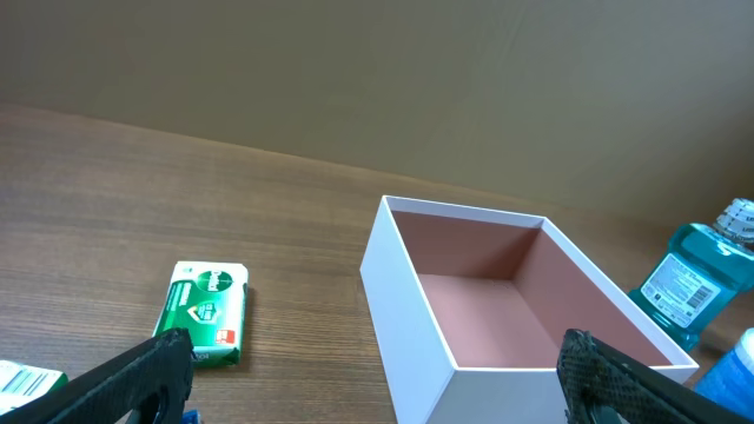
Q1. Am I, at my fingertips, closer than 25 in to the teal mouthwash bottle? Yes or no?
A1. yes

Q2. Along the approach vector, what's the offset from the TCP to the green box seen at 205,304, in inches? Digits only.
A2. 5.9

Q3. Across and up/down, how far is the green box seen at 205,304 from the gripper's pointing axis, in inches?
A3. left by 4.9, down by 4.3

